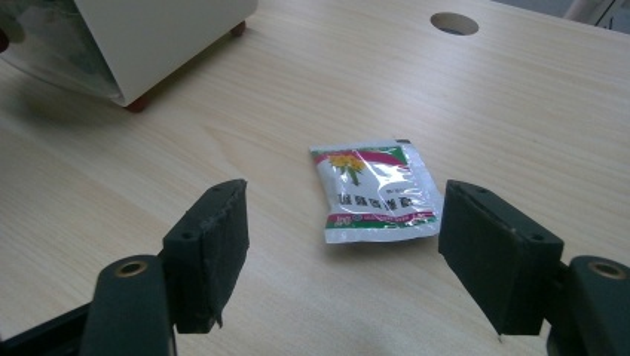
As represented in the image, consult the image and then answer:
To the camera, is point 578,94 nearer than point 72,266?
No

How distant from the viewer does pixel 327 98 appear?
0.804ft

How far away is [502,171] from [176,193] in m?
0.203

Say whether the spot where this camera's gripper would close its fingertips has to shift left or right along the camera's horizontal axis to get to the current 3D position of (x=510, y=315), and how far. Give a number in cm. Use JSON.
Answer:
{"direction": "right", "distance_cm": 3.5}

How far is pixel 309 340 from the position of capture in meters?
0.142

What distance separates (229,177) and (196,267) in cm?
13.1

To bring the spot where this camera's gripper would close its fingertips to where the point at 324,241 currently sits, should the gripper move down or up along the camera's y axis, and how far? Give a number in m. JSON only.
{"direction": "down", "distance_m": 0.027}

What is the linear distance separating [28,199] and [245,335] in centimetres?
14.6

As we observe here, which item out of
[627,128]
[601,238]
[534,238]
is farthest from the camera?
[627,128]

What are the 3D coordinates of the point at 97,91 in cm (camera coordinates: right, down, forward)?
(-13.3, -5.3, 19.7)

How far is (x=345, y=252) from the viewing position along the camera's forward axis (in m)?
0.168

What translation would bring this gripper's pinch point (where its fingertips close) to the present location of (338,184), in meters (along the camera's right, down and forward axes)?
(0.004, -0.003, 0.062)

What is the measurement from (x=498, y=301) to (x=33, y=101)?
0.982ft

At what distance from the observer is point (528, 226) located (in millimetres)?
71

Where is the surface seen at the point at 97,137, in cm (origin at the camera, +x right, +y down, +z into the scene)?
(-14.2, -2.7, 21.0)

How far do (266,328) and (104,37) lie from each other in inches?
6.80

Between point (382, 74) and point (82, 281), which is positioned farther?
point (382, 74)

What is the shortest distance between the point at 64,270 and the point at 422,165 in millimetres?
200

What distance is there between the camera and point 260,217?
7.01 inches

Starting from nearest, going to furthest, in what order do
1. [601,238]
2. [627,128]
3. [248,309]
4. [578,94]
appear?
[248,309] → [601,238] → [627,128] → [578,94]

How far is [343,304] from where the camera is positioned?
15.2 centimetres

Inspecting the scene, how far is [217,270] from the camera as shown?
7.5cm

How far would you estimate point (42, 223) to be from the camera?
17.0cm

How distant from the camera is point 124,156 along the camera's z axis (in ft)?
0.657

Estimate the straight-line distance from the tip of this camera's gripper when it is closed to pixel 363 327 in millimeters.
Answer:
71

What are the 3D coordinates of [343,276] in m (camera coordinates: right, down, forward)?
(0.015, 0.049, 0.160)

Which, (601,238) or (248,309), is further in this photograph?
(601,238)
